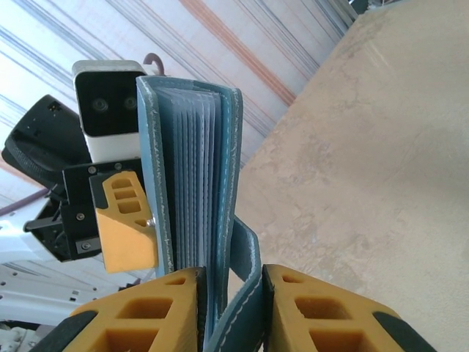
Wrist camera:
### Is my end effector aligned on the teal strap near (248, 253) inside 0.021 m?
yes

